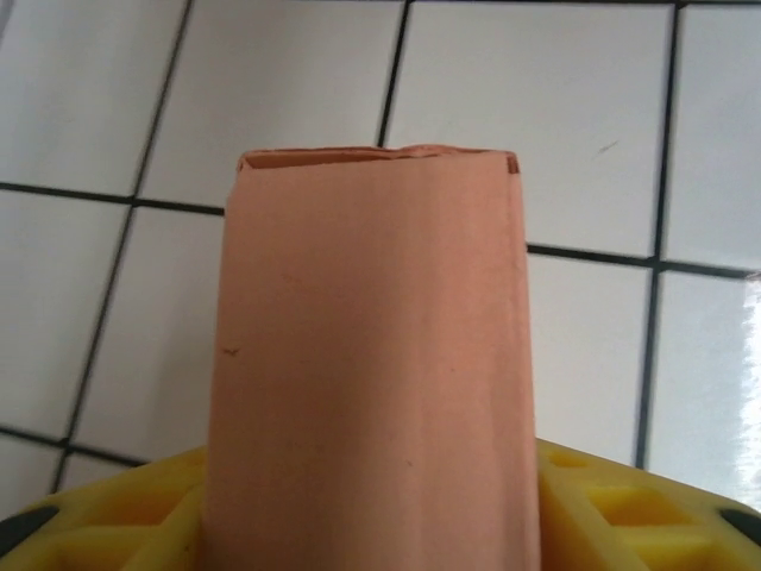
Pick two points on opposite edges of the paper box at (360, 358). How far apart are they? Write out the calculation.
Real size ≈ 4.4 cm
Endpoints: (215, 358), (530, 358)
Size in pixels = 530 - 215 = 315 px
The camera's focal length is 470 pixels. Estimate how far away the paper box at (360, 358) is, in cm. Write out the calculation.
Distance = focal length × real size / size in pixels = 470 × 4.4 / 315 = 6.6 cm
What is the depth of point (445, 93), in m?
0.179
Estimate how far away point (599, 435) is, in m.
0.147
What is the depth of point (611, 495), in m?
0.071
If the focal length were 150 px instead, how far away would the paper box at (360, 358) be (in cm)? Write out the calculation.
Distance = focal length × real size / size in pixels = 150 × 4.4 / 315 = 2.1 cm
